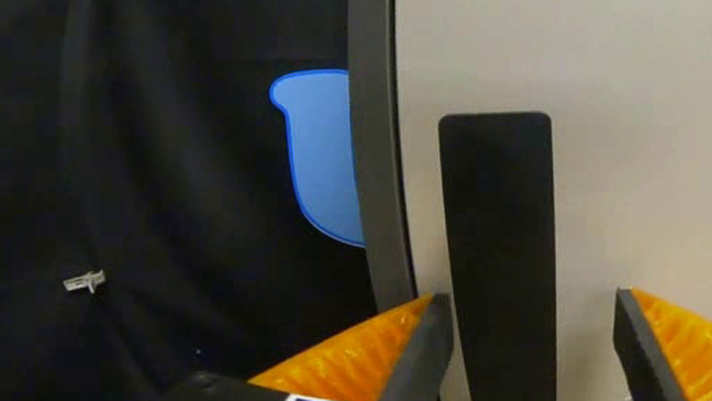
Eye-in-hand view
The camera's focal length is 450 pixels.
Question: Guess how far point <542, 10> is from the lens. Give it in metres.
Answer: 0.127

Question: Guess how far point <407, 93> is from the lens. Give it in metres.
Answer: 0.152

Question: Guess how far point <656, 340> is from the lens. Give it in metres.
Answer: 0.097

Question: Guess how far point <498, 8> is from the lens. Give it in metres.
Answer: 0.132

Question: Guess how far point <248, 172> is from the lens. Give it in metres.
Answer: 0.746

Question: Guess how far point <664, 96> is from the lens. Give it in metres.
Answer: 0.120

